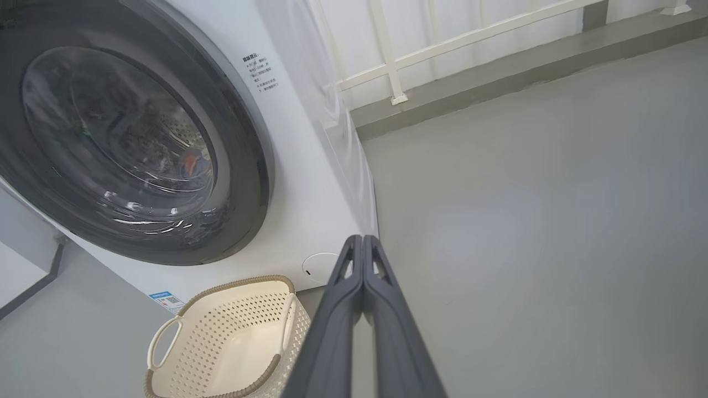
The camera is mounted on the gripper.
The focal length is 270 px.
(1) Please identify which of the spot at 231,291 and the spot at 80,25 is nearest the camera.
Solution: the spot at 80,25
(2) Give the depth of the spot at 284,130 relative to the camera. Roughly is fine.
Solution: 39 cm
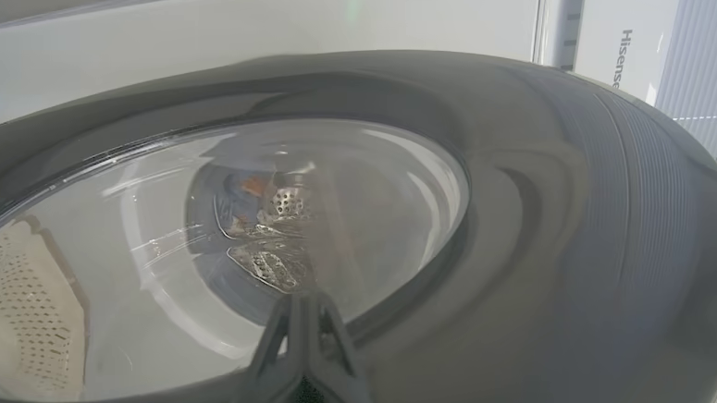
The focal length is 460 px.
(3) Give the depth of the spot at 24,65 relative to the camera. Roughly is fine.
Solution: 46 cm
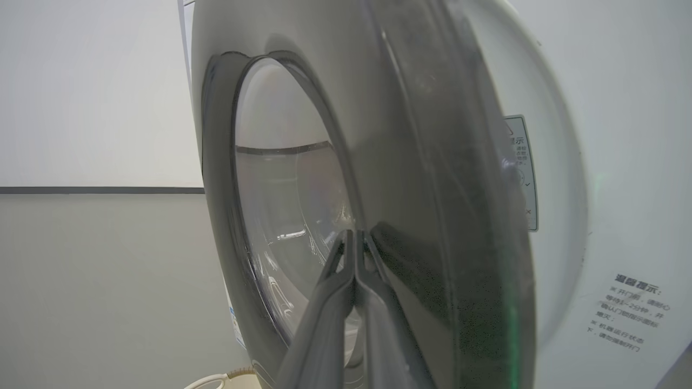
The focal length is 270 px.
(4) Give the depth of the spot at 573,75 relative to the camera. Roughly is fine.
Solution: 13 cm
